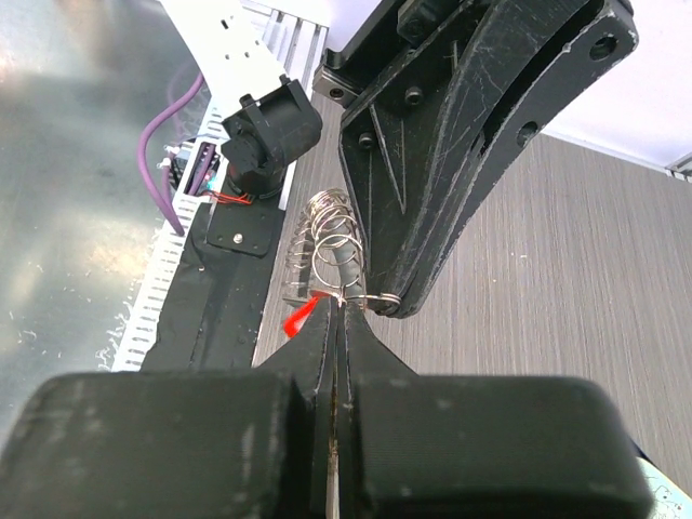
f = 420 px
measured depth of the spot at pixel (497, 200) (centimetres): 61.0
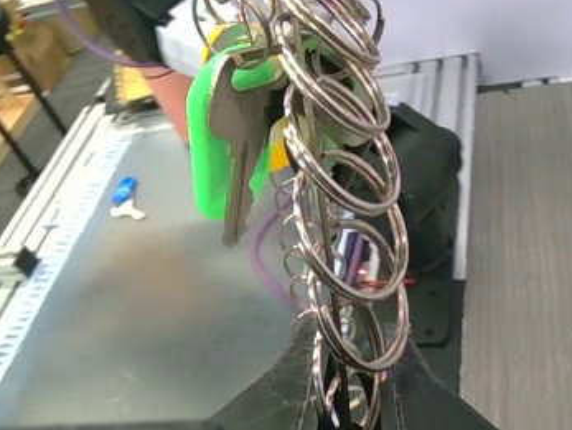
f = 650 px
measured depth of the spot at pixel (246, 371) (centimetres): 56.3
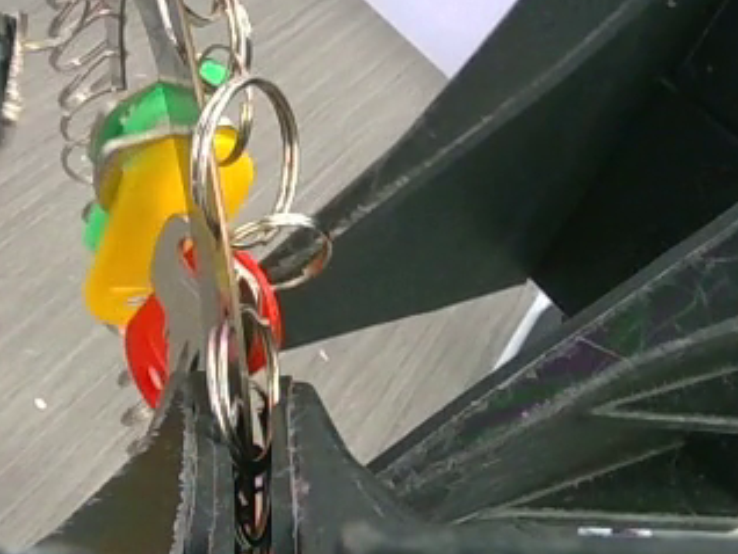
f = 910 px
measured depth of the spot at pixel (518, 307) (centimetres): 70.3
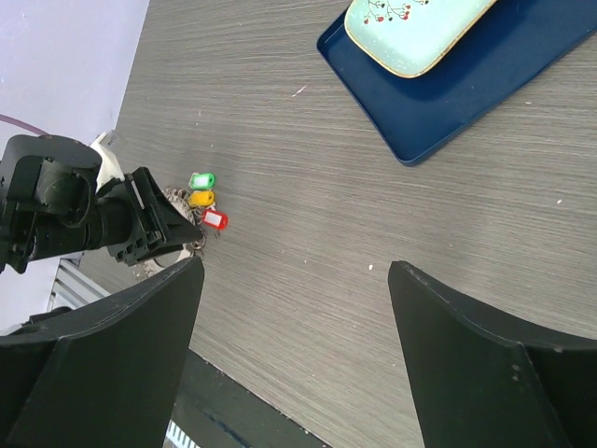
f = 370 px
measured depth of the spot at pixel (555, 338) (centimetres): 6.9
